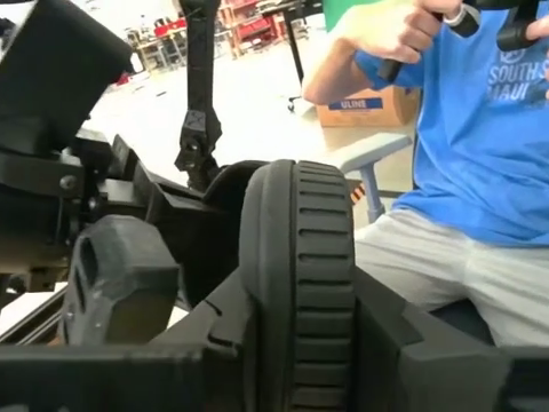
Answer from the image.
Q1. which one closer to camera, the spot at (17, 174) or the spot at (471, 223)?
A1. the spot at (17, 174)

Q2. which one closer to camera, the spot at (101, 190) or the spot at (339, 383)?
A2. the spot at (339, 383)

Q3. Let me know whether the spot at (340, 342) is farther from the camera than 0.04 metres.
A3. yes

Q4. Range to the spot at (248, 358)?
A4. 0.071 metres

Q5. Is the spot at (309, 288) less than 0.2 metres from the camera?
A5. yes

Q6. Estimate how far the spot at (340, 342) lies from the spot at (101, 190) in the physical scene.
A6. 0.131 metres

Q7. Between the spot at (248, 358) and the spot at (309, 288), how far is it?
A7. 0.018 metres

